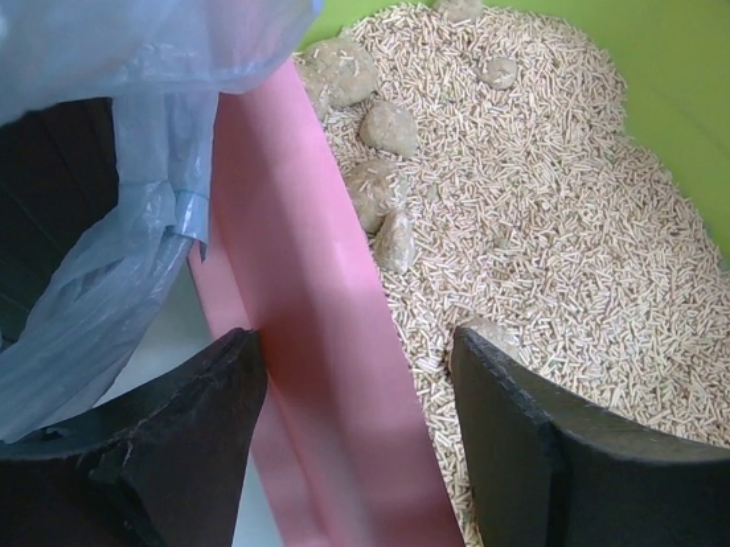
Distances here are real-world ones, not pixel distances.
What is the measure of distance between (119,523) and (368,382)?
5.4 cm

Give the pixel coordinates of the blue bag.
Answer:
[91, 36]

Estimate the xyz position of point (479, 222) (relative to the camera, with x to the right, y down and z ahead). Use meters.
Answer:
(0.055, -0.024, 0.251)

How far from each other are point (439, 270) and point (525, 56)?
0.137m

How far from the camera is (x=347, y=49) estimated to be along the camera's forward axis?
0.818 ft

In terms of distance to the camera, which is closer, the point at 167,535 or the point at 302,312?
the point at 167,535

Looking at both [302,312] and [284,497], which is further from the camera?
[284,497]

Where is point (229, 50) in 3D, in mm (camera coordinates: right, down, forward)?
(-20, -32, 75)

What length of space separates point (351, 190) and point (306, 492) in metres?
0.131

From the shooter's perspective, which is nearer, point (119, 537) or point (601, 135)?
point (119, 537)

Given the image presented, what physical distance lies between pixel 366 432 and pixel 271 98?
0.074m

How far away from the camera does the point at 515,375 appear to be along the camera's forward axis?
0.105 m

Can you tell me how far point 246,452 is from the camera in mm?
129

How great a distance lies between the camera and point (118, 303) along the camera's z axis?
0.076 m

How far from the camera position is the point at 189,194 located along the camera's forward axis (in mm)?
79

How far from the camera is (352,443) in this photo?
0.108 meters

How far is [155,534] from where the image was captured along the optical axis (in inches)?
2.83

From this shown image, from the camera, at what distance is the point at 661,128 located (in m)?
0.286
